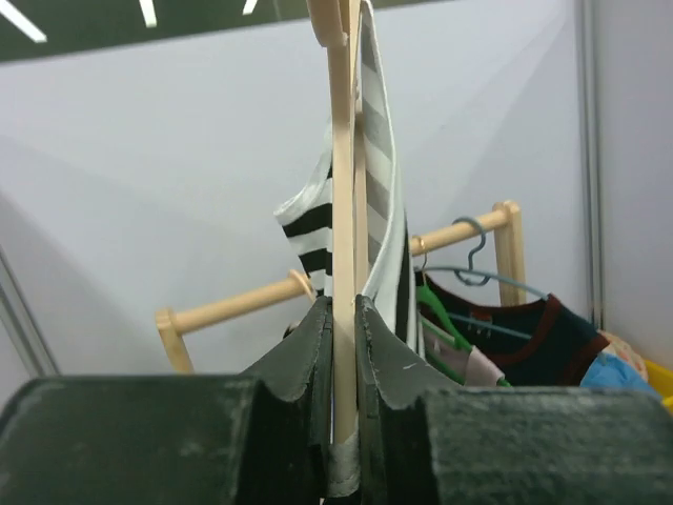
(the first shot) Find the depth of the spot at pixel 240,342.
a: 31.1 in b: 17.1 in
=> a
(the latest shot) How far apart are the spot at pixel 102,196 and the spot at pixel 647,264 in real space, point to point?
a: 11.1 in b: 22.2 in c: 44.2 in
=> c
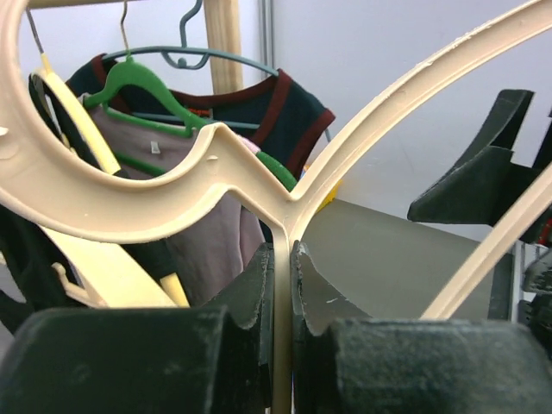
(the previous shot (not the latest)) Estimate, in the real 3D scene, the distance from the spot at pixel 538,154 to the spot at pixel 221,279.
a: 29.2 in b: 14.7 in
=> a
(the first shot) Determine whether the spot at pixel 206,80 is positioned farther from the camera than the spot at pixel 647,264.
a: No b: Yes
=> a
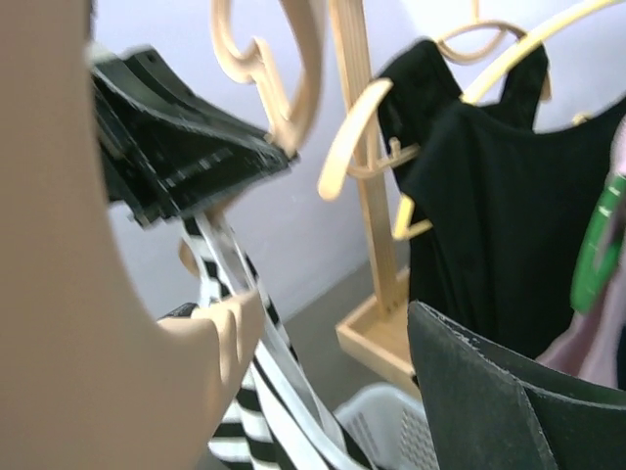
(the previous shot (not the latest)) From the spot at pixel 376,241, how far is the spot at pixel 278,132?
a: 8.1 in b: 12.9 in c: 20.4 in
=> c
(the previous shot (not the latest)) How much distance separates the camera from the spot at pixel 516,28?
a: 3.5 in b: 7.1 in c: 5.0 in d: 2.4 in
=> c
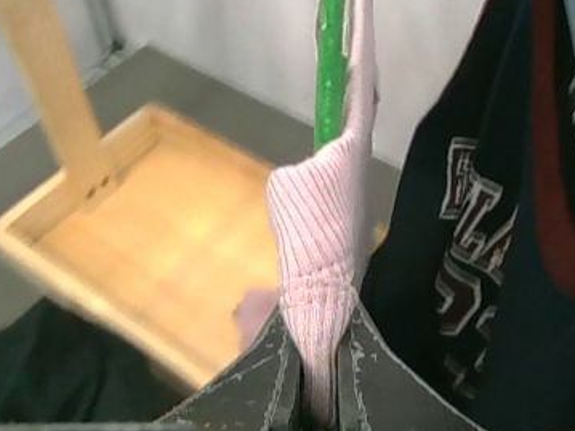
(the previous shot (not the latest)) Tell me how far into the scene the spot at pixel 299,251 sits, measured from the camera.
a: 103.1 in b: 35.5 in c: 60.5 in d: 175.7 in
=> b
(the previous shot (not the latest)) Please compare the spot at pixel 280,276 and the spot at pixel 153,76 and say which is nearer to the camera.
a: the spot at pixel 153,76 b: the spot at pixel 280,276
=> a
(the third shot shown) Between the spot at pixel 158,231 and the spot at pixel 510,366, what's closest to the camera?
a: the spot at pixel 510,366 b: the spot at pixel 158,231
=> a
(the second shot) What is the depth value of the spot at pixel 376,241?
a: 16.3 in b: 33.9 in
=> b
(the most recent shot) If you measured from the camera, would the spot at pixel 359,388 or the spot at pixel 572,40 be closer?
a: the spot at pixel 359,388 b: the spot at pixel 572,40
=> a
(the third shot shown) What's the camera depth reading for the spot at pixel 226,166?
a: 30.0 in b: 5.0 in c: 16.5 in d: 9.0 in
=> d
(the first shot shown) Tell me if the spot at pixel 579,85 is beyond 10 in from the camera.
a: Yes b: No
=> a
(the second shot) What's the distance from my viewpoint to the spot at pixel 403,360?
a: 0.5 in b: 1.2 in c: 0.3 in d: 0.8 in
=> b
